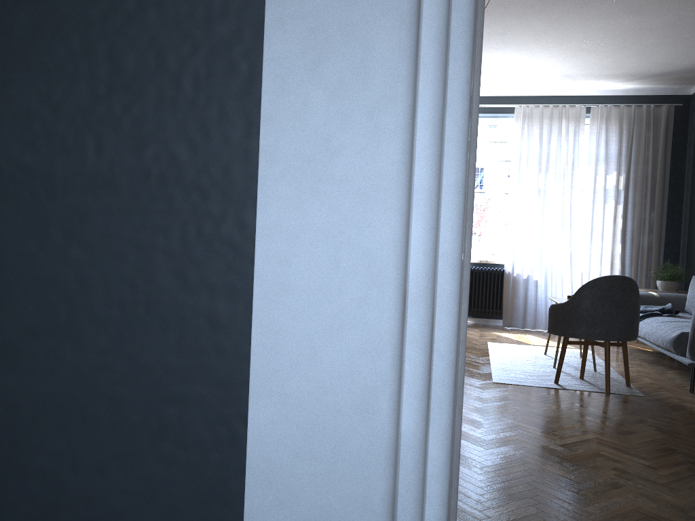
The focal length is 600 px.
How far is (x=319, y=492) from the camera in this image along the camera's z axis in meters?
0.31

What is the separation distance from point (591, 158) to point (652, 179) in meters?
0.73

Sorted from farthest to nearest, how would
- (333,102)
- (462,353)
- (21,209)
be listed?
(462,353) → (21,209) → (333,102)

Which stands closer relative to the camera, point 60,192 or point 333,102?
point 333,102

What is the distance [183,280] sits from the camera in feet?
1.16

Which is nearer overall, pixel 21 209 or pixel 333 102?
pixel 333 102

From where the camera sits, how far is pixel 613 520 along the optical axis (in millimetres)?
2097

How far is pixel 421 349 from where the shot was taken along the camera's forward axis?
0.31 meters

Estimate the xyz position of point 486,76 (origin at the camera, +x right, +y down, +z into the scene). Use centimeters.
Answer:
(164, -228, 709)

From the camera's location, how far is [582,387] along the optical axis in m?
4.26

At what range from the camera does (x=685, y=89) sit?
7.20 meters

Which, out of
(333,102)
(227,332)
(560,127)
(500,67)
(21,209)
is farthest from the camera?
(560,127)

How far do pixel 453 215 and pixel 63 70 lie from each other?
0.83ft

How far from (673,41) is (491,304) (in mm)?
3493

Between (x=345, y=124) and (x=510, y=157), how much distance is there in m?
8.00

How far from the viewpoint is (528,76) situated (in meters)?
7.01

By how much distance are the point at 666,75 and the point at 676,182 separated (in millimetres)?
1318

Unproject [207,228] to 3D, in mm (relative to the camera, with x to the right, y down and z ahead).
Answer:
(-81, -24, 350)

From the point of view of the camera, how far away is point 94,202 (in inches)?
14.4

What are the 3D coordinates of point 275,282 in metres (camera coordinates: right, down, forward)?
(-0.04, 0.01, 0.31)

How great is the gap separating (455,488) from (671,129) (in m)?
7.22

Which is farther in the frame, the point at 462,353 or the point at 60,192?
the point at 462,353

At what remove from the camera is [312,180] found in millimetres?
305
